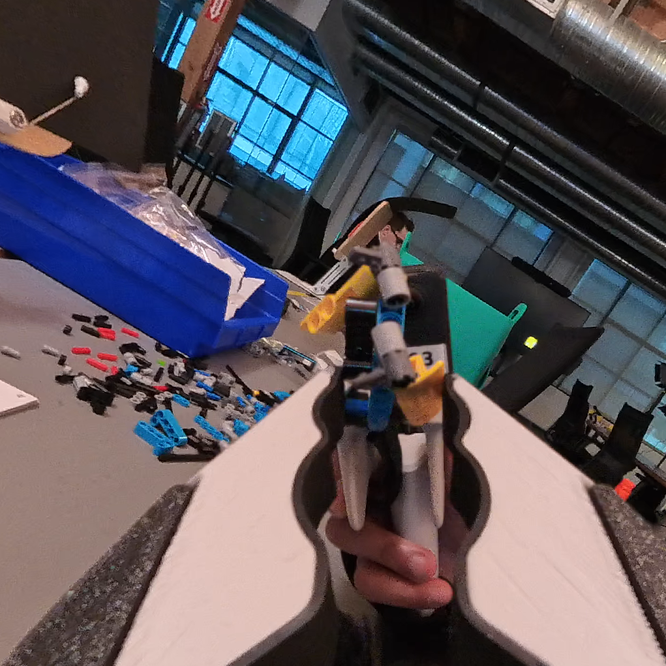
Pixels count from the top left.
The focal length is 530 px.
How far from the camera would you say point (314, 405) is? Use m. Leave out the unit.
0.117
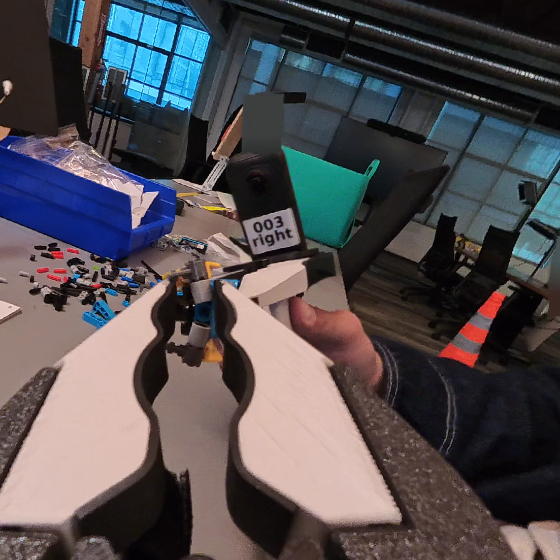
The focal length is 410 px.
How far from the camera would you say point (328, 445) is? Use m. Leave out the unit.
0.076
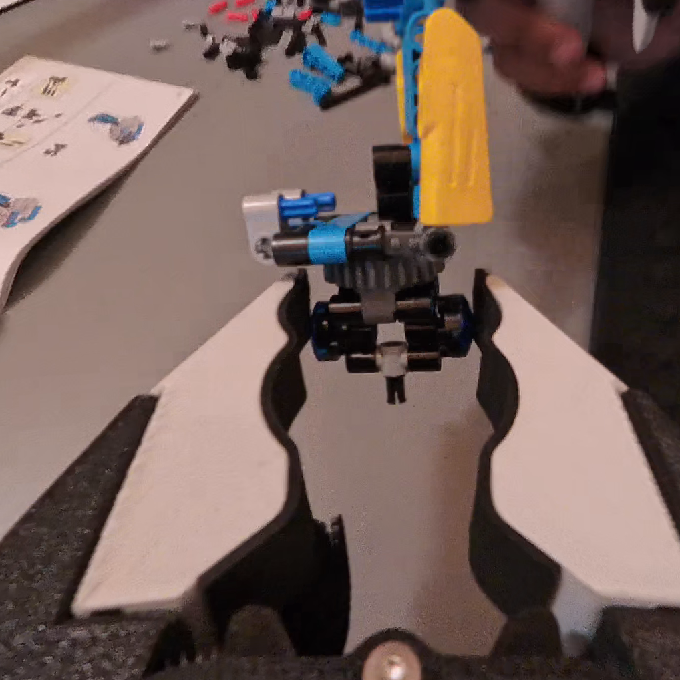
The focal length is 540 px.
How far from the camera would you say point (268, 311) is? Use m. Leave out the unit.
0.115
